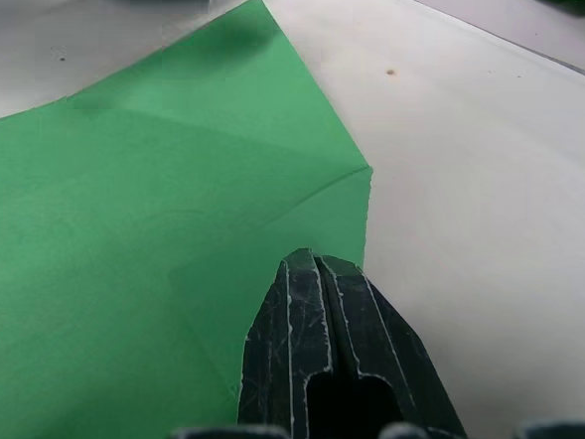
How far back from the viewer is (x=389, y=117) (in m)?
0.137

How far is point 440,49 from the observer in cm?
16.3

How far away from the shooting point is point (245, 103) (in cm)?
14.0

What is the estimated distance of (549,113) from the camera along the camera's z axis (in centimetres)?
14.3

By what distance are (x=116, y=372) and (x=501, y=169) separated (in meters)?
0.127

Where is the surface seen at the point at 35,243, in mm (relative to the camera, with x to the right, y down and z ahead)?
(-73, 7, 109)

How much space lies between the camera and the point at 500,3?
0.617 ft

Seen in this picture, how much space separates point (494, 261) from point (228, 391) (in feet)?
0.257

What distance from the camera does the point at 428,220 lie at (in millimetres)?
114

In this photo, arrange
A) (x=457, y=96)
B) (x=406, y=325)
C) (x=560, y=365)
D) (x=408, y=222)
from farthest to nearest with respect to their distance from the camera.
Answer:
(x=457, y=96) > (x=408, y=222) > (x=560, y=365) > (x=406, y=325)

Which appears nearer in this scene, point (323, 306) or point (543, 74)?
point (323, 306)

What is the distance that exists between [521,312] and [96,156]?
133 millimetres

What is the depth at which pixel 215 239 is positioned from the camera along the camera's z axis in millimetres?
114

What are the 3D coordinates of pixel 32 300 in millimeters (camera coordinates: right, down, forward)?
(-69, 21, 101)

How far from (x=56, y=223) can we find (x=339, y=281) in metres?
0.087

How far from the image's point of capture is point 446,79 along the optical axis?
0.151m

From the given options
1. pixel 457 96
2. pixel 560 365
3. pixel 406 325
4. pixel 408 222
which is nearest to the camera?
pixel 406 325

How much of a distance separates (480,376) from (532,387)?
12 mm

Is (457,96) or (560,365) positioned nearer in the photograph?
(560,365)

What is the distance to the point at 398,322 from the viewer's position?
67 mm

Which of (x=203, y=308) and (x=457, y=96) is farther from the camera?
(x=457, y=96)

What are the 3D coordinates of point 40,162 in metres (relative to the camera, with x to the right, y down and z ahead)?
(-0.080, -0.018, 0.121)

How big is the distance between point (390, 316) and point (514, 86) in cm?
12.9
